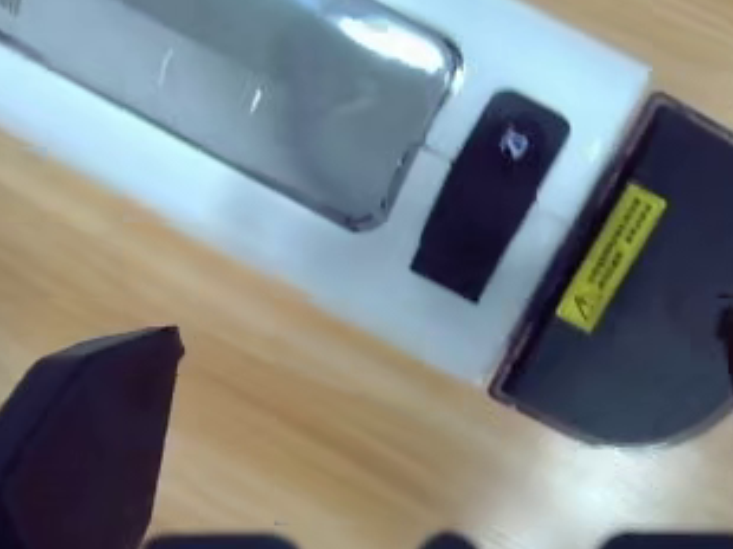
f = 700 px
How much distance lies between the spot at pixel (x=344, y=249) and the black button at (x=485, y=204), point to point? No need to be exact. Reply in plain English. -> The 3D distance between the spot at pixel (x=344, y=249) and the black button at (x=485, y=204) comes to 38 mm.
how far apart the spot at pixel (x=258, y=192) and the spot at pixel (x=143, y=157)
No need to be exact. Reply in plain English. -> As the crow flies, the spot at pixel (x=258, y=192) to the spot at pixel (x=143, y=157) is 36 mm.
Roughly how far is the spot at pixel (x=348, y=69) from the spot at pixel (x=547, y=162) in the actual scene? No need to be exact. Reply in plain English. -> Measured in 3D, the distance from the spot at pixel (x=348, y=69) to the spot at pixel (x=547, y=162) is 51 mm.
